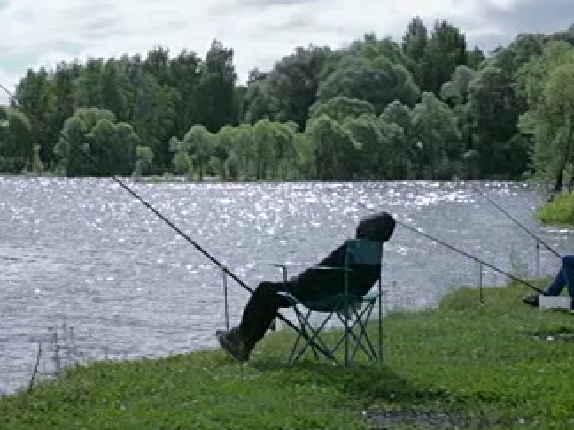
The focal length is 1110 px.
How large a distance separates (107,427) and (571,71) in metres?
54.9

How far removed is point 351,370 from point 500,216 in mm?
48090

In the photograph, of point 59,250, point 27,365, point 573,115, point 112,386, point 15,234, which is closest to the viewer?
point 112,386

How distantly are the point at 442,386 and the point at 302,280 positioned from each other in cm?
221

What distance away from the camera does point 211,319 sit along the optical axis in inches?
823

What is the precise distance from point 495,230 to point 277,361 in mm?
35122

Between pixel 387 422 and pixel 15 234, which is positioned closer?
pixel 387 422

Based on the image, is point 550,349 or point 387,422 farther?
point 550,349

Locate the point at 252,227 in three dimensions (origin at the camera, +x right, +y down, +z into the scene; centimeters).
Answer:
(-165, 59, 5295)

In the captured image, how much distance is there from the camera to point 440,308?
17813mm

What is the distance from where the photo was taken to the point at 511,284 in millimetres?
22556

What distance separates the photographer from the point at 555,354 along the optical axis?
39.4ft

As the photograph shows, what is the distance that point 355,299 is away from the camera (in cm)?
1188

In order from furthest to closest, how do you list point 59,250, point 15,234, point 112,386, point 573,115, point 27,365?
point 573,115
point 15,234
point 59,250
point 27,365
point 112,386

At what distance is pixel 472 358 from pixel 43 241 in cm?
3575

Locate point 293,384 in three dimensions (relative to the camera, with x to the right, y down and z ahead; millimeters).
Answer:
(56, 1630, 10730)

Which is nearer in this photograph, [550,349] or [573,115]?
[550,349]

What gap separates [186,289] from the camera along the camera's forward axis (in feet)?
88.4

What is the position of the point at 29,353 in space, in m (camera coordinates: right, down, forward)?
(-4.04, 2.17, 17.30)

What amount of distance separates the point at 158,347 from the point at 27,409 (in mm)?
7326

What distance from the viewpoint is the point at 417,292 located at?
23786 mm

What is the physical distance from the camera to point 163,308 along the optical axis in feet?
75.0

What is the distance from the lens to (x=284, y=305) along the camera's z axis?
12.2 metres
